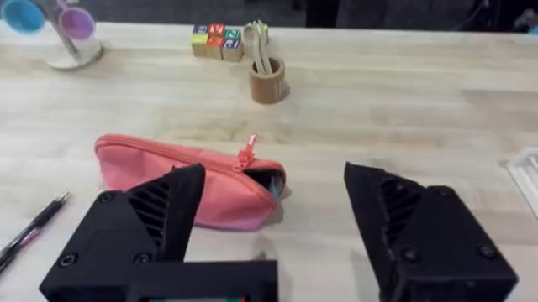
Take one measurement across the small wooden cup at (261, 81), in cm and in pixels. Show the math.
True size ≈ 5.4 cm
Endpoints: (249, 84), (283, 78)
Size in pixels = √((283 − 249)² + (84 − 78)²) = 35 px
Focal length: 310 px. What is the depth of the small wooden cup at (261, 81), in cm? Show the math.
Distance = focal length × true size / size in pixels = 310 × 5.4 / 35 = 47.8 cm
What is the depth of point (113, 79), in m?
0.554
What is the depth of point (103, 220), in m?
0.124
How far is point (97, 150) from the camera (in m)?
0.372
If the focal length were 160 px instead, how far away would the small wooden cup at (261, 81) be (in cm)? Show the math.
Distance = focal length × true size / size in pixels = 160 × 5.4 / 35 = 24.7 cm
